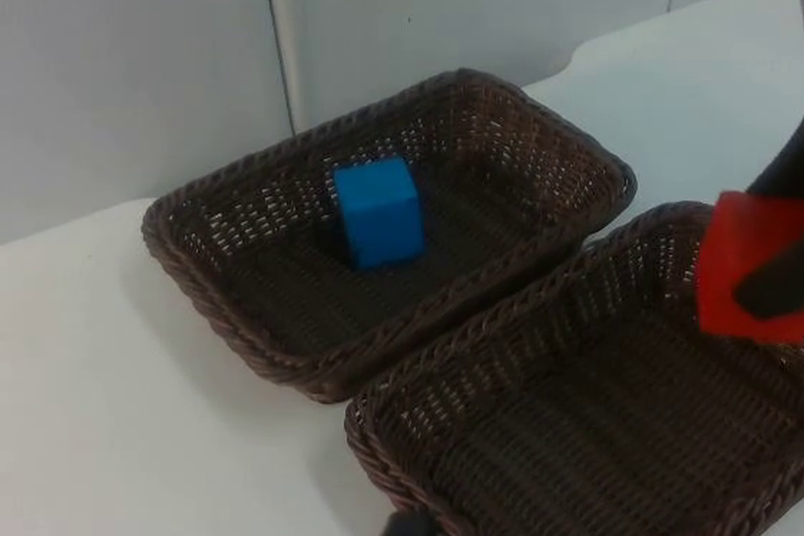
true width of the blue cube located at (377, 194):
2.0 inches
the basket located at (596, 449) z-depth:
20.4 inches
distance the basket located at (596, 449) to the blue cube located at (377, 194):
8.5 inches
